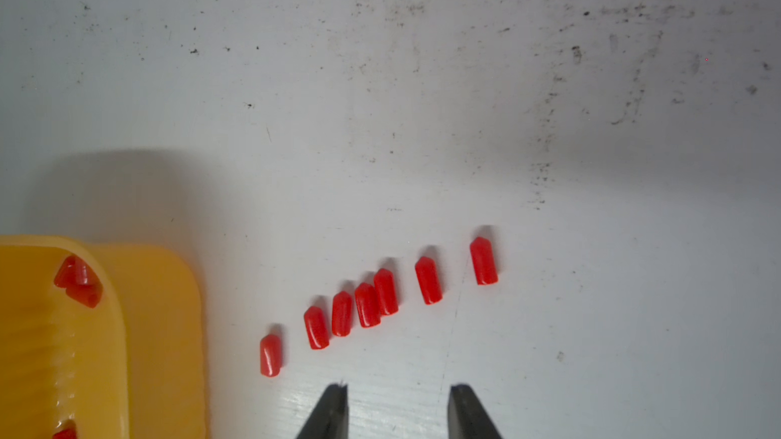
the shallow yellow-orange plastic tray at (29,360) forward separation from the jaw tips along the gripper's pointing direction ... 11.6 centimeters
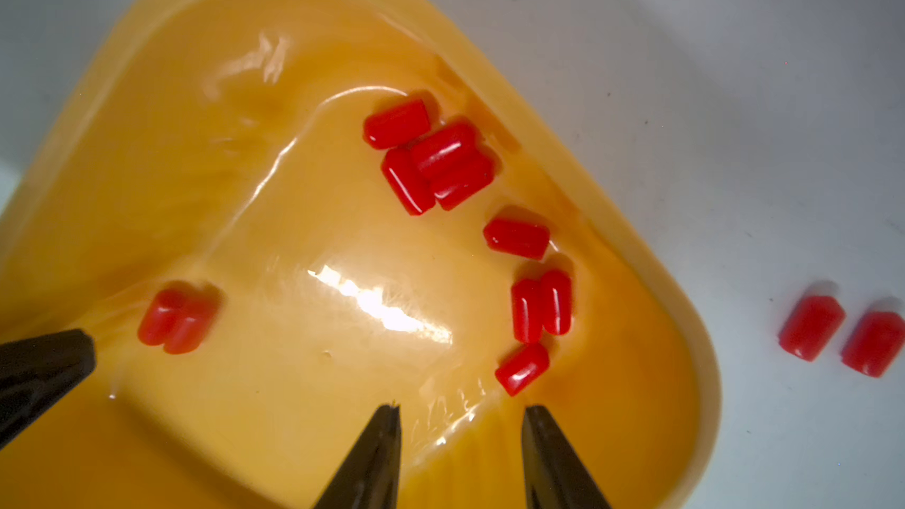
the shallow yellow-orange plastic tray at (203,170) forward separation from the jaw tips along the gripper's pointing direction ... 5.4 centimeters
